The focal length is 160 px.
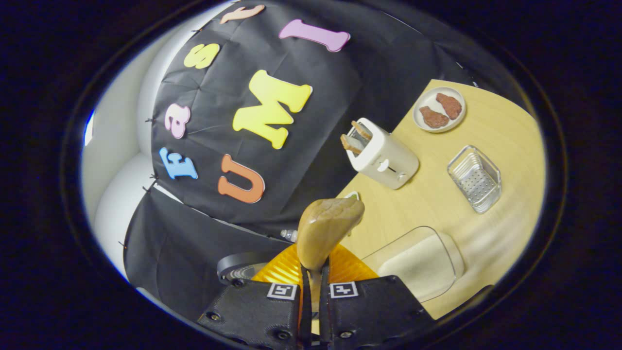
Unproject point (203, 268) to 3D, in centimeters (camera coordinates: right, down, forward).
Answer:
(-91.1, 86.5, 85.2)

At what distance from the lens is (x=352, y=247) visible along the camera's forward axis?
0.497 m

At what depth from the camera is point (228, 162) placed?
2.583ft

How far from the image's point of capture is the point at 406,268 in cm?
26.3

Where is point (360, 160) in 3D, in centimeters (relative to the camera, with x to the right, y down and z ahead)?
(12.7, -5.1, 39.3)

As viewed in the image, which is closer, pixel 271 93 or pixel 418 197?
pixel 418 197

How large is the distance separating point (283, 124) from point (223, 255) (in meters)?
1.146

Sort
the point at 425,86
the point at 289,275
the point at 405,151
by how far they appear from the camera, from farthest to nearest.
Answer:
the point at 425,86, the point at 405,151, the point at 289,275

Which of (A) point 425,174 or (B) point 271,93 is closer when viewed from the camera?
(A) point 425,174

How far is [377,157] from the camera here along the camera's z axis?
350mm

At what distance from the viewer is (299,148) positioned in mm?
743

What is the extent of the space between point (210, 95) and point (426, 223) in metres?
1.071

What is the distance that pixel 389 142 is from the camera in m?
0.334

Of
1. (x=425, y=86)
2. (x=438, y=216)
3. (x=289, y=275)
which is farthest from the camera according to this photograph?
(x=425, y=86)

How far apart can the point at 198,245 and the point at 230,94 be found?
4.042 ft

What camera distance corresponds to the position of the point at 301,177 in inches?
32.18

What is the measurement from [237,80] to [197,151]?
51.7cm

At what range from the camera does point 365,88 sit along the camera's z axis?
54.3cm

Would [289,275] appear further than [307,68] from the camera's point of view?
No

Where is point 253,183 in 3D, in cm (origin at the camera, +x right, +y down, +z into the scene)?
(-33.1, 3.9, 85.2)

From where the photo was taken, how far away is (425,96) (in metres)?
0.357

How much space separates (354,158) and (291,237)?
1.600 feet

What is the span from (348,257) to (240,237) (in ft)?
3.465
